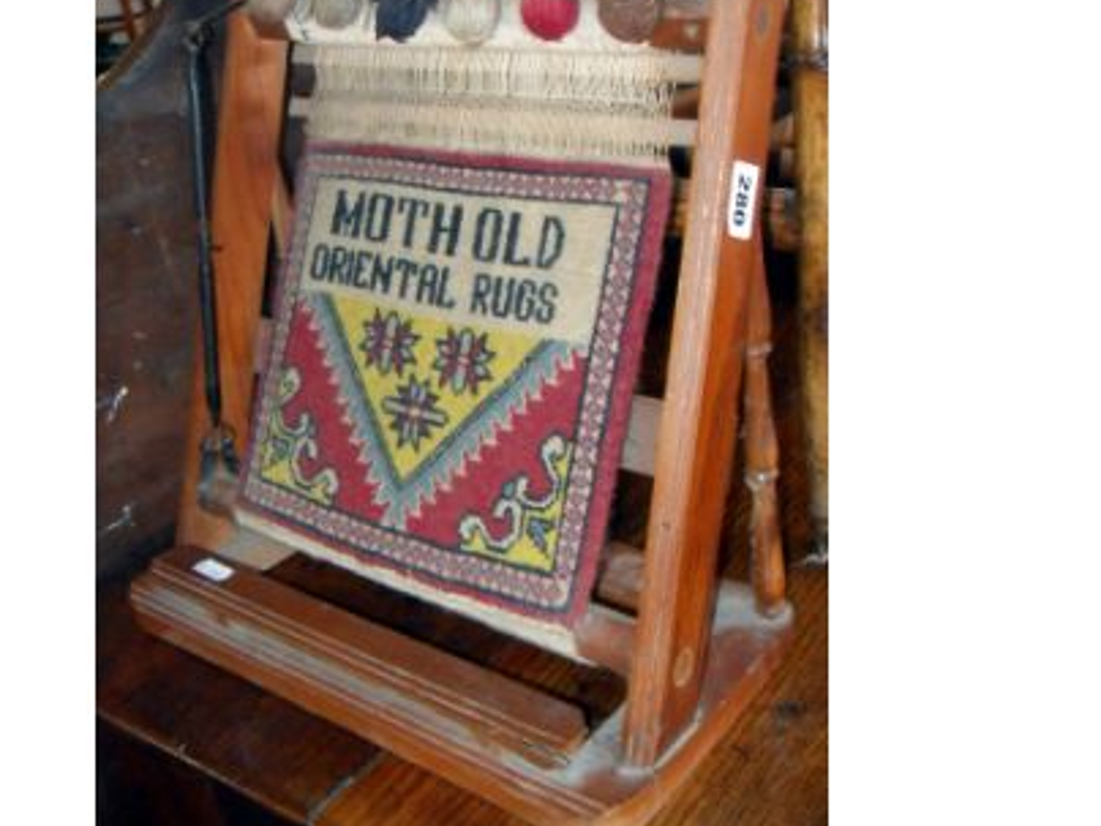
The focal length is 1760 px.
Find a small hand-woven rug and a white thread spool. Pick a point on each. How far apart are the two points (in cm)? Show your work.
Small hand-woven rug: at (456, 369), depth: about 85.2 cm
White thread spool: at (472, 9), depth: about 79.6 cm
Gap in the image plane: about 16.4 cm
Depth gap = 85.2 - 79.6 = 5.6 cm
Distance = sqrt(gap in the image plane^2 + depth gap^2) = sqrt(16.4^2 + 5.6^2) = 17.3 cm
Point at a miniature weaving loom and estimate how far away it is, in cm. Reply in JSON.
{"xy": [500, 355], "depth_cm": 83.6}
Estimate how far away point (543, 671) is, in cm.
89.0
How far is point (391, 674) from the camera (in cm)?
83.7
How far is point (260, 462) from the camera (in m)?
0.939
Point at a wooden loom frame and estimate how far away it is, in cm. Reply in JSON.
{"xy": [688, 429], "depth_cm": 75.4}
